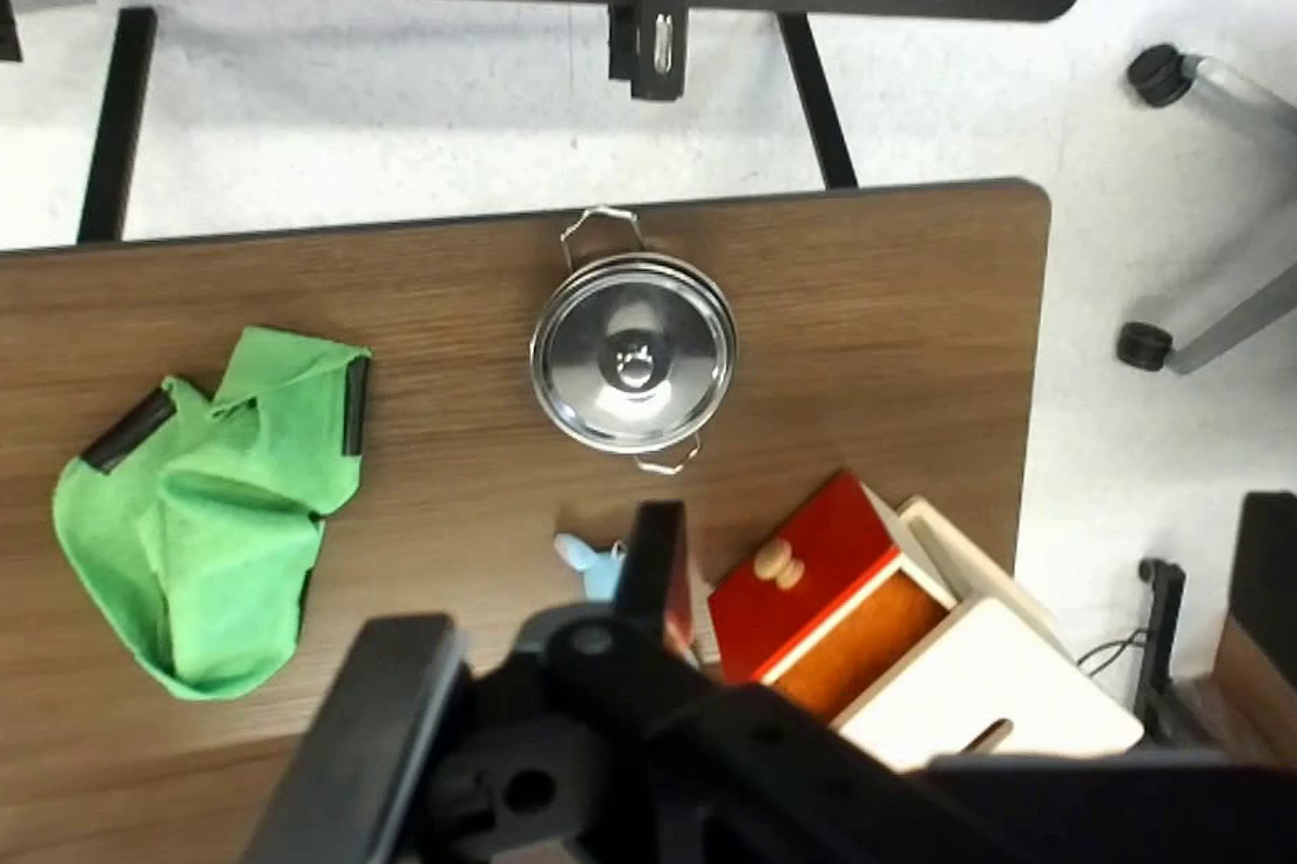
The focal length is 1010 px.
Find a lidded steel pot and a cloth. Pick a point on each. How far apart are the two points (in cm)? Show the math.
Lidded steel pot: at (634, 357), depth ≈ 47.1 cm
Cloth: at (240, 519), depth ≈ 44.5 cm
Offset across the image ≈ 18.5 cm
Depth offset = 47.1 − 44.5 = 2.6 cm
Distance = √(offset across the image² + depth offset²) = √(18.5² + 2.6²) = 18.7 cm
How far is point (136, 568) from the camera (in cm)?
47.3
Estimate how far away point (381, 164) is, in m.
1.06
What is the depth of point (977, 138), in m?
1.20
